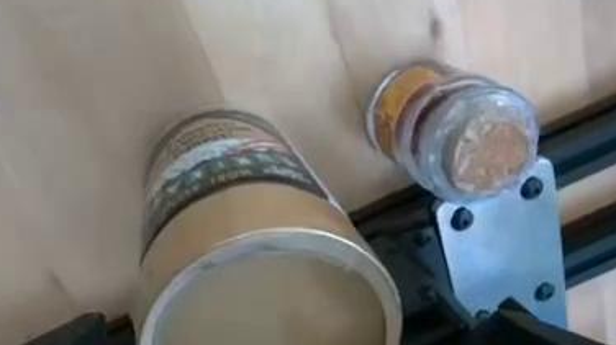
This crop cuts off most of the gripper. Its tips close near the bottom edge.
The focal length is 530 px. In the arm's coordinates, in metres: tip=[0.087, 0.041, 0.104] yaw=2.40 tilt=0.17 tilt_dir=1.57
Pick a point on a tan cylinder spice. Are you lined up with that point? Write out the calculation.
Tan cylinder spice: at (269, 337)
Spot straight below the gripper: (294, 320)
Error right in the picture ≈ -0.005 m
Error up in the picture ≈ -0.005 m
Picture right, in the arm's axes = (cos(yaw), sin(yaw)) = (cos(2.40), sin(2.40)) = (-0.737, 0.675)
Picture up, in the arm's axes = (-sin(yaw), cos(yaw)) = (-0.675, -0.737)
Move = error right × picture right + error up × picture up = -0.005 × (-0.737, 0.675) + (-0.005) × (-0.675, -0.737) = (0.007, 0.000) m
Target = tip + move = (0.087, 0.041) + (0.007, 0.000) = (0.094, 0.041) m
Distance to move = √(0.007² + 0.000²) = 0.007 m
Lined up (within 0.02 m)? 0.007 < 0.02, so yes
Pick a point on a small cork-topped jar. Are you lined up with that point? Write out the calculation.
Small cork-topped jar: at (456, 125)
Spot straight below the gripper: (294, 320)
Error right in the picture ≈ 0.061 m
Error up in the picture ≈ 0.025 m
Picture right, in the arm's axes = (cos(yaw), sin(yaw)) = (cos(2.40), sin(2.40)) = (-0.737, 0.675)
Picture up, in the arm's axes = (-sin(yaw), cos(yaw)) = (-0.675, -0.737)
Move = error right × picture right + error up × picture up = 0.061 × (-0.737, 0.675) + 0.025 × (-0.675, -0.737) = (-0.062, 0.023) m
Target = tip + move = (0.087, 0.041) + (-0.062, 0.023) = (0.025, 0.064) m
Distance to move = √((-0.062)² + 0.023²) = 0.066 m
Lined up (within 0.02 m)? 0.066 ≥ 0.02, so no
